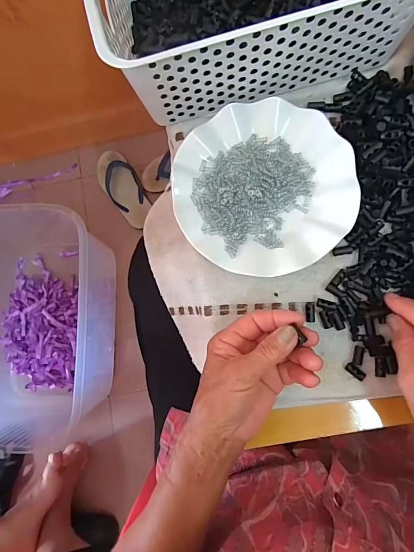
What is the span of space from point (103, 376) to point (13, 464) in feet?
1.041

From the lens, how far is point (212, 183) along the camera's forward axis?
0.354 meters

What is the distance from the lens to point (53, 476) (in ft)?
2.322

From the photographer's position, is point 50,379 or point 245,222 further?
point 50,379

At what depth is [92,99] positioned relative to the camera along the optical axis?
863 millimetres

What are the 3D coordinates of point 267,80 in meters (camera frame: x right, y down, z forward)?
(0.062, -0.200, 0.337)

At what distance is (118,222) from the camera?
88.7 cm

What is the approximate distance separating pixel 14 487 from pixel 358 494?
2.837 ft

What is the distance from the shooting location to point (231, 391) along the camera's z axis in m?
0.271

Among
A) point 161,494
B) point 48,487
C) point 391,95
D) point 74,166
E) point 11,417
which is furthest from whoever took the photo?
point 74,166

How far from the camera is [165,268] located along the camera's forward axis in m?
0.425

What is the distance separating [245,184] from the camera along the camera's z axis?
0.350 metres

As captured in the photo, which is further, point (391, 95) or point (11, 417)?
point (11, 417)

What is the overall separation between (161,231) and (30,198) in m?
0.680

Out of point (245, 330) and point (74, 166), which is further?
point (74, 166)

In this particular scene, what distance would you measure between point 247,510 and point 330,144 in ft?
1.259

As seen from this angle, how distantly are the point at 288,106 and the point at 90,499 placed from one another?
2.952 ft

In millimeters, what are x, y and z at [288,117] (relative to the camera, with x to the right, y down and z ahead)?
(86, -169, 351)

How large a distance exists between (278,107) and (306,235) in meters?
0.144

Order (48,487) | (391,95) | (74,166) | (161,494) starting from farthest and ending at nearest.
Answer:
1. (74,166)
2. (48,487)
3. (391,95)
4. (161,494)

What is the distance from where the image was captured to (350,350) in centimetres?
32.8

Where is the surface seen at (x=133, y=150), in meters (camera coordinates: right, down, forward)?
(-0.225, -0.386, 1.011)

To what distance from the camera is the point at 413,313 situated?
10.82 inches
